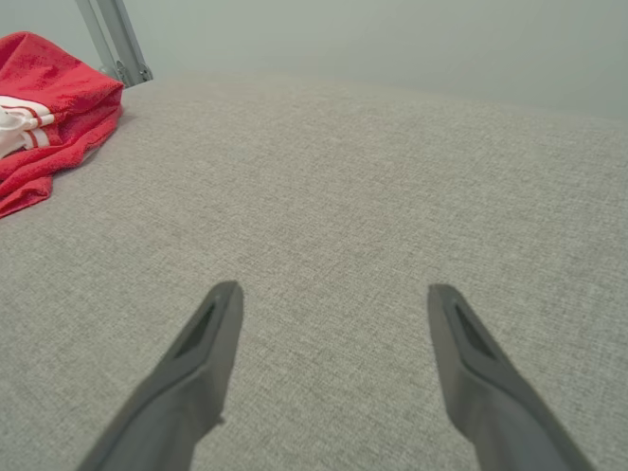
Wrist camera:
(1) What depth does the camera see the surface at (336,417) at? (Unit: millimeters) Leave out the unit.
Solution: 158
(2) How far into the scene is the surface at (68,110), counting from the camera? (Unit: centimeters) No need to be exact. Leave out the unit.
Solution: 37
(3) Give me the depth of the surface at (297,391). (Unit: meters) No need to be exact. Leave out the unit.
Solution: 0.17
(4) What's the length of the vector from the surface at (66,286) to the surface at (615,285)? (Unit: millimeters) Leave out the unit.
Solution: 256
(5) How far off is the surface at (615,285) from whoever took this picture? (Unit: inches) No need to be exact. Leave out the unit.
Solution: 7
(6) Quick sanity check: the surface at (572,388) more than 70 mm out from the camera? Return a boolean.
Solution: true
